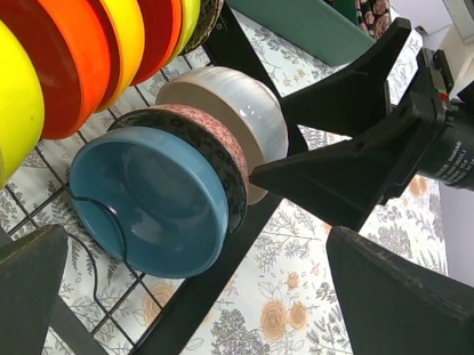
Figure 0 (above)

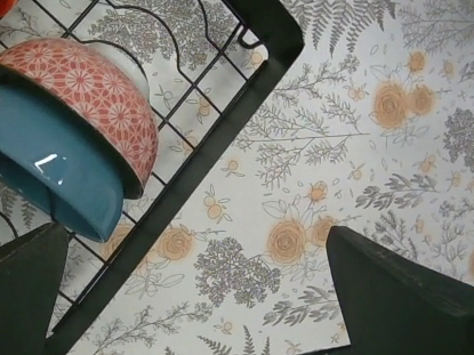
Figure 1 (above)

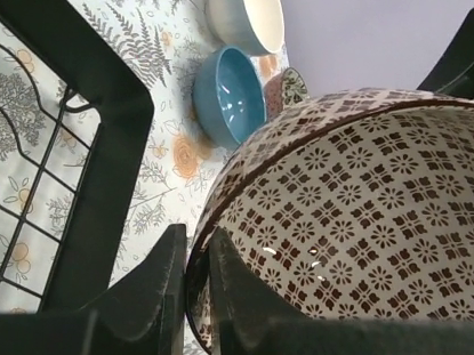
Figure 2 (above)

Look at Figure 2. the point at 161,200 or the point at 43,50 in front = the point at 43,50
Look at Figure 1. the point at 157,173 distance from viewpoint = 35 cm
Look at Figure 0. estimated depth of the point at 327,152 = 29 cm
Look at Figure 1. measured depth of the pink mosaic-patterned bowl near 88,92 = 21 cm
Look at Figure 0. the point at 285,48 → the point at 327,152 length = 34 cm
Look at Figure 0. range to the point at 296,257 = 52 cm
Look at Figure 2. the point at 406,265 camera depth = 18 cm
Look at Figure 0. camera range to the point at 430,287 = 9 cm
